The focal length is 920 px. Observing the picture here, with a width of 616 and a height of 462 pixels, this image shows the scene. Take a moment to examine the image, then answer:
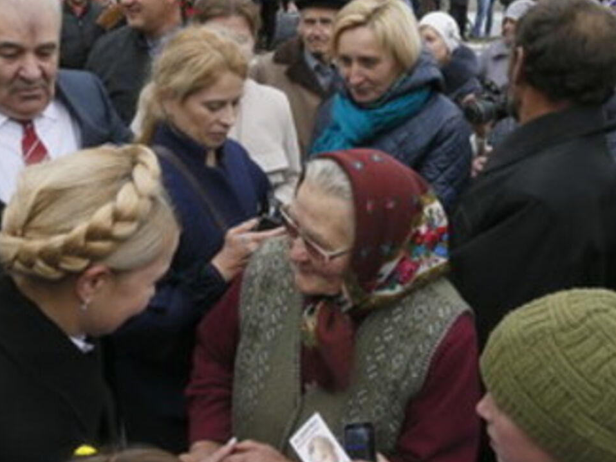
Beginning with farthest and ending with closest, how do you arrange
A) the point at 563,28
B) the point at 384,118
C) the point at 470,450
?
1. the point at 384,118
2. the point at 563,28
3. the point at 470,450

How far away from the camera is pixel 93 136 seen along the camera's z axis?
122 inches

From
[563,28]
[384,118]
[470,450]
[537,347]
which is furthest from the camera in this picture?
[384,118]

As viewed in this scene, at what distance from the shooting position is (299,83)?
5111 millimetres

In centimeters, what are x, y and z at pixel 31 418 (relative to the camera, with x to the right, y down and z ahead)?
(-49, 33, 159)

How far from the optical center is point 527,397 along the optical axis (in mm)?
1678

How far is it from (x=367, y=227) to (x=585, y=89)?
89cm

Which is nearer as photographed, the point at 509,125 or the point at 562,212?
the point at 562,212

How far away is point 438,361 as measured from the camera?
85.4 inches

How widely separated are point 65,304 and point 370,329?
31.0 inches

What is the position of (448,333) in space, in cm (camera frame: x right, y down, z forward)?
(33, 24, 218)

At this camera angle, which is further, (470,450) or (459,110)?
(459,110)

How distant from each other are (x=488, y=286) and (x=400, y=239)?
1.43 feet

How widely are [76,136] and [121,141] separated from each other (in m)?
0.19

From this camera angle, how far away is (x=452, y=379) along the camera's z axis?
218 centimetres

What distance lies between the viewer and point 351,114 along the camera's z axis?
3.66 metres

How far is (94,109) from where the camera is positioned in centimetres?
318

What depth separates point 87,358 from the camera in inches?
68.8

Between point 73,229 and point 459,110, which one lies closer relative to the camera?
point 73,229

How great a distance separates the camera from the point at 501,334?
1.75m

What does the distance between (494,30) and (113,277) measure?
22420 mm

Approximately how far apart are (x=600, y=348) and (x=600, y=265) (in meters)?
1.05

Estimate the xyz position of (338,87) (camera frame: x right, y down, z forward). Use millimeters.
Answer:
(151, -733, 4721)
